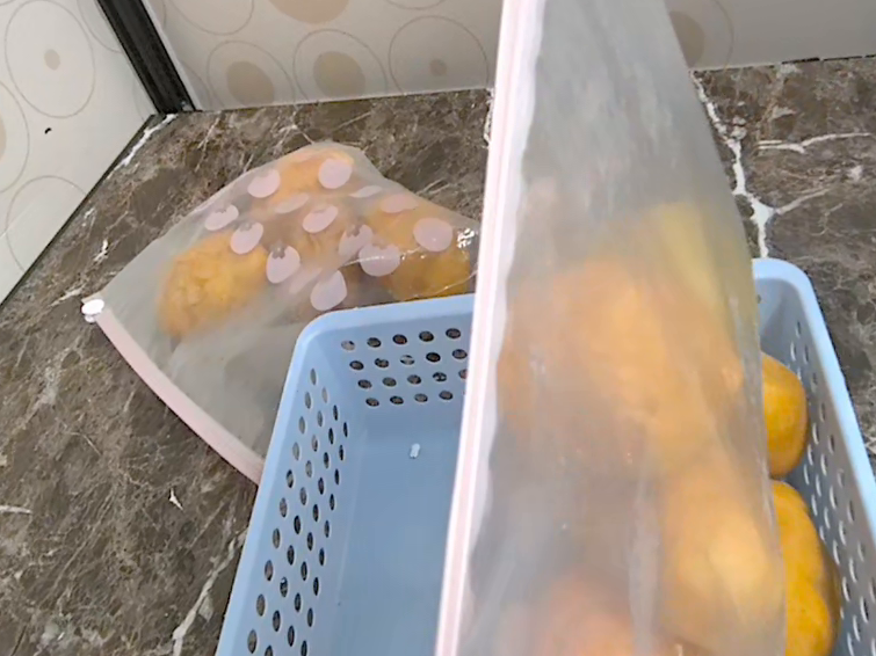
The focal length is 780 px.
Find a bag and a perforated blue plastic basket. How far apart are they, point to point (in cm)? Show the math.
Bag: pixel (315, 239), depth ~ 51.0 cm
Perforated blue plastic basket: pixel (338, 587), depth ~ 40.6 cm
Difference in the image plane ~ 17.8 cm
Depth difference = 51.0 - 40.6 = 10.4 cm
Straight-line distance = sqrt(difference in the image plane**2 + depth difference**2) = sqrt(17.8**2 + 10.4**2) = 20.6 cm
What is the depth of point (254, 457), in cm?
44.6
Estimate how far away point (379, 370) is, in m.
0.44
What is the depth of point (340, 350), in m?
0.43
